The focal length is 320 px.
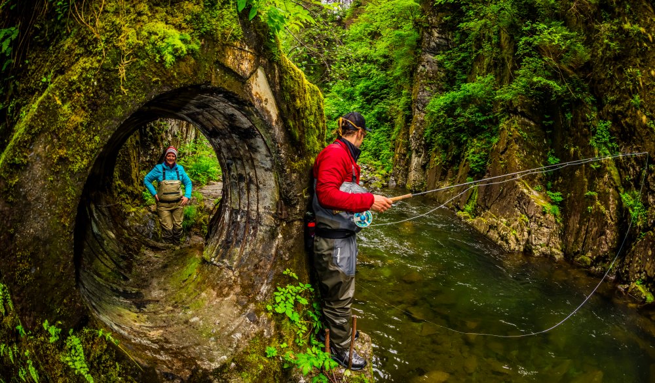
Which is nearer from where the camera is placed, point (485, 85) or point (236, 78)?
point (236, 78)

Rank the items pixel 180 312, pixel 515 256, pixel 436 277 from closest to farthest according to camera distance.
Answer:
pixel 180 312, pixel 436 277, pixel 515 256

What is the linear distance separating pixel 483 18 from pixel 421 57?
5148 millimetres

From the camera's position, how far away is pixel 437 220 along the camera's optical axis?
11617mm

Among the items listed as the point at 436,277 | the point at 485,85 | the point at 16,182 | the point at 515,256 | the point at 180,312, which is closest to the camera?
the point at 16,182

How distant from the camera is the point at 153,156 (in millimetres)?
9586

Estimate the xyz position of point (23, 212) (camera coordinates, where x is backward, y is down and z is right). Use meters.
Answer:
(-2.19, 0.14, -2.06)

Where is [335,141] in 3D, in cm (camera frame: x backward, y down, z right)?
(-374, -58, 9)

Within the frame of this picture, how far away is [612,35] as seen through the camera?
8148 millimetres

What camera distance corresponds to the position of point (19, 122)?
2348mm

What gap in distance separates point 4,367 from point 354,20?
121 feet

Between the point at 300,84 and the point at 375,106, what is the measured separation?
22122mm

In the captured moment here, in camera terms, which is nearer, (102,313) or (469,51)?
(102,313)

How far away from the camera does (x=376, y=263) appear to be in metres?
7.96

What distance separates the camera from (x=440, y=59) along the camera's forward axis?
1752cm

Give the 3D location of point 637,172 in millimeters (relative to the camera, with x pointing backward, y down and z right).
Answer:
(-7473, -441, 7200)

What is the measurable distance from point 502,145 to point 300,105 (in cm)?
942

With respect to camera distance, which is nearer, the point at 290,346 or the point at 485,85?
the point at 290,346

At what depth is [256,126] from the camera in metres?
3.51

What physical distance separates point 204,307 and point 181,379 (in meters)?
0.85

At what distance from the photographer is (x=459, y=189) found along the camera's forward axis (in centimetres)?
1301

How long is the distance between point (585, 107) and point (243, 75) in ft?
32.1

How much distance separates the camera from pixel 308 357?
11.1 ft
